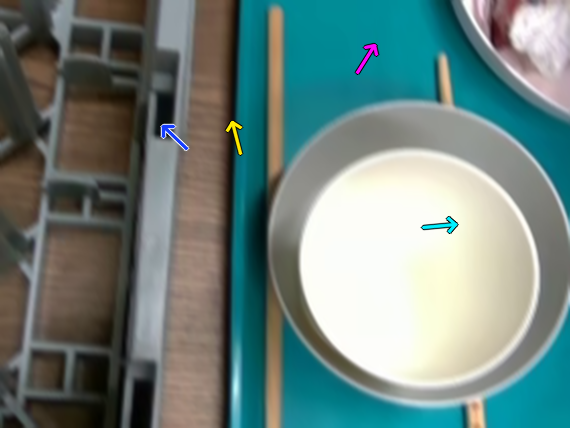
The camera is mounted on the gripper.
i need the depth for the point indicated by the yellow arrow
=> Approx. 31.1 centimeters.
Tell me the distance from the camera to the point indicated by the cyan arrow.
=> Approx. 22.2 centimeters.
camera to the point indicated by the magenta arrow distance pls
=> Approx. 33.5 centimeters.
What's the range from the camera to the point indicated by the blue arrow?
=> Approx. 20.6 centimeters.
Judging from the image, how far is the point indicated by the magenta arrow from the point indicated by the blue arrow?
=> Approx. 16.3 centimeters.
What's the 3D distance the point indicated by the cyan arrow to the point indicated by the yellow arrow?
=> Approx. 12.9 centimeters.
